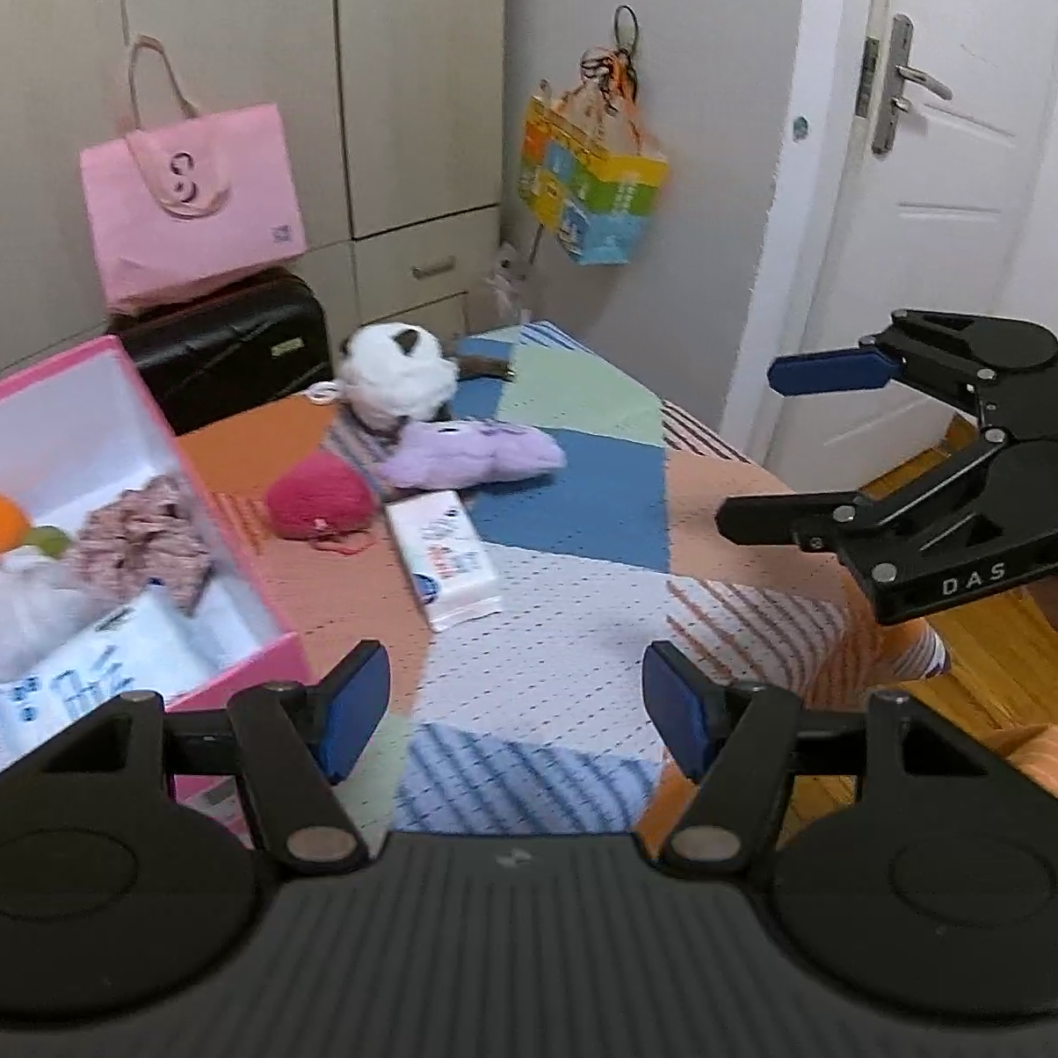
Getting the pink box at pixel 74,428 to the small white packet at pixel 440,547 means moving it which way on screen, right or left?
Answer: Right
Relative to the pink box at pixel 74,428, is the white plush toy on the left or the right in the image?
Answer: Right
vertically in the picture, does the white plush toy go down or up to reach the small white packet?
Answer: Down
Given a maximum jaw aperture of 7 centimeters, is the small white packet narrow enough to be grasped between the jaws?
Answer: Yep
